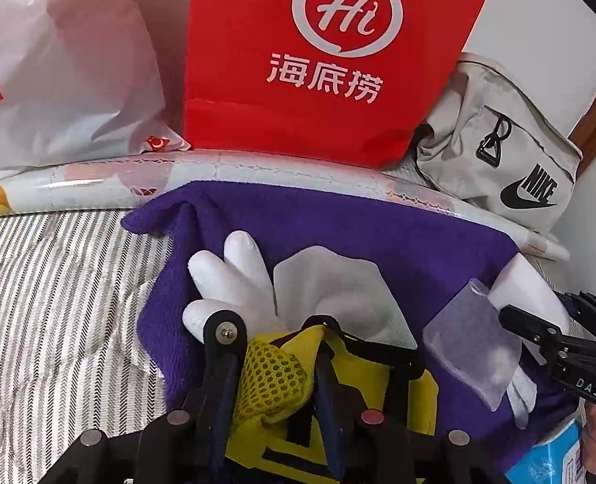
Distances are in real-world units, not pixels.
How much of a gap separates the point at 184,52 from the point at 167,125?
72 mm

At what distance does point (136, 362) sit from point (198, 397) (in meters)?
0.08

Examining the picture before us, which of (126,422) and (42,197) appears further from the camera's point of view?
(42,197)

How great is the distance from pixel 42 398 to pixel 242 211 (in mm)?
172

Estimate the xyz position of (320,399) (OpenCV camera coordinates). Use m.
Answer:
(0.008, 0.051, 0.086)

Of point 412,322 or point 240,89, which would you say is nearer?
point 412,322

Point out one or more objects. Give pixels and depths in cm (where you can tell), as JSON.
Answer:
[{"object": "blue tissue pack", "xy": [550, 471]}, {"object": "striped mattress", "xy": [17, 319]}, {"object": "grey Nike bag", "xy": [503, 157], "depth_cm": 27.2}, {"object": "red paper bag", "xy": [327, 52], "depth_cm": 19.8}, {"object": "white Miniso plastic bag", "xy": [41, 76]}, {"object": "white glove", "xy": [231, 276], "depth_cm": 14.2}]

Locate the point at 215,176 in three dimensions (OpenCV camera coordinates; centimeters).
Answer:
(-5.4, -4.5, 18.7)

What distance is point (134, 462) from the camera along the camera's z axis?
5.2 centimetres

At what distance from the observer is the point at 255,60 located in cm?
19.8

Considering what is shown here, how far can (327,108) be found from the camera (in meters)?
0.24

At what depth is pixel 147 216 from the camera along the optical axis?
160 mm

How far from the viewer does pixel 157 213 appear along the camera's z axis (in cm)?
16.0

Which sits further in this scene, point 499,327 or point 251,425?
point 499,327

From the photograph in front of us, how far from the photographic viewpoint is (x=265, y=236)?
188mm

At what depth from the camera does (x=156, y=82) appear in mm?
202

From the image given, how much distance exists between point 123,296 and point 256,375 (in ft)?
0.37

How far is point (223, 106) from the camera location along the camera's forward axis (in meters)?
0.23
